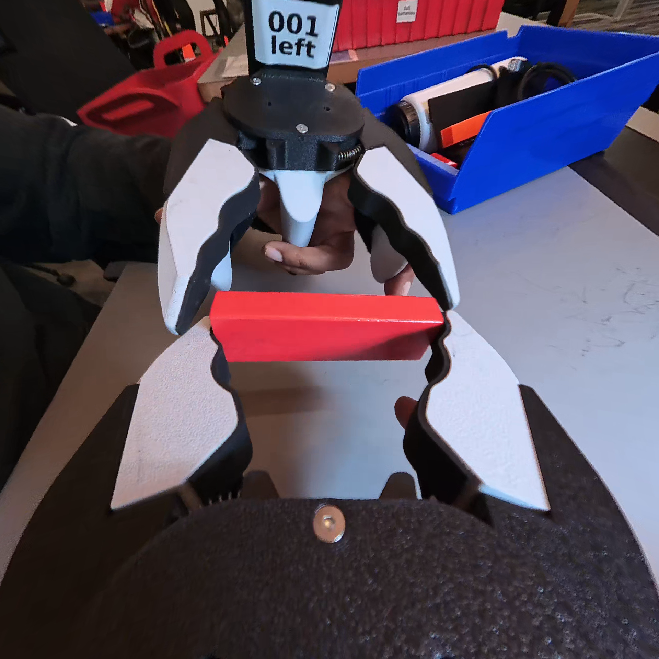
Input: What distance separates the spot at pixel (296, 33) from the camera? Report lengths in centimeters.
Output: 13.4cm
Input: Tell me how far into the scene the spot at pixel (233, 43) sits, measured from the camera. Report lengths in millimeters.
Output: 823mm
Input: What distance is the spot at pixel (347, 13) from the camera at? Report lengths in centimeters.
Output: 57.6cm
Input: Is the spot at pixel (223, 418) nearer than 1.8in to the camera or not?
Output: nope
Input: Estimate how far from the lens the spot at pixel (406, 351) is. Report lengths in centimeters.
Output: 12.6cm
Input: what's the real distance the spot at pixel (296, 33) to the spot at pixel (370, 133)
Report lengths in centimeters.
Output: 5.5cm
